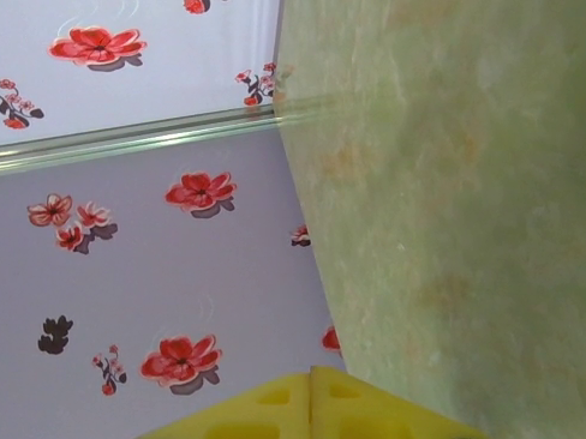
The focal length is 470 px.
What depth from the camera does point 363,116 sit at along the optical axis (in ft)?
1.290

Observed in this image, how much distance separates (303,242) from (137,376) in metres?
0.327

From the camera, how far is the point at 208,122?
820 millimetres

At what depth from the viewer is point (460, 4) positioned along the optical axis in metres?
0.235

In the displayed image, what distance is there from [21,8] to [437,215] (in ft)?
1.722

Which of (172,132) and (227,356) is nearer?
(227,356)

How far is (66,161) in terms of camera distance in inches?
30.94

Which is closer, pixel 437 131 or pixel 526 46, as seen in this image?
pixel 526 46

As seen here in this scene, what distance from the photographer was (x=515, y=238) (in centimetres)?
23.2

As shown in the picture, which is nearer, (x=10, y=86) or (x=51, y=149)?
(x=10, y=86)

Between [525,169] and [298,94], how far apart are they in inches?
16.27

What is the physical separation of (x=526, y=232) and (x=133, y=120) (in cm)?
69.8

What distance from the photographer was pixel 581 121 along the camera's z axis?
6.99 inches

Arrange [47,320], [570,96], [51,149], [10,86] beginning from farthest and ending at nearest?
[51,149], [47,320], [10,86], [570,96]

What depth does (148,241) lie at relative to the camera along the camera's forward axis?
2.504 feet

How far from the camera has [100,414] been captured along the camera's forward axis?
674mm

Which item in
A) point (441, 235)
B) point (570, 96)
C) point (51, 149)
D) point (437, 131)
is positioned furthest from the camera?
point (51, 149)

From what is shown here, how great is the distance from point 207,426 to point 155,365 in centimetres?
68.7

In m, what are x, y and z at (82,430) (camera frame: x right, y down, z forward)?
(-0.297, 0.297, 0.664)

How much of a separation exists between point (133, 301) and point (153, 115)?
1.004ft

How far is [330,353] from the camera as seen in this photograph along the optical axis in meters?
0.735

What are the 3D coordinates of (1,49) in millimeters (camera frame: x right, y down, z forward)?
(-364, -213, 580)

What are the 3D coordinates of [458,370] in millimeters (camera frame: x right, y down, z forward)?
(113, 103, 320)
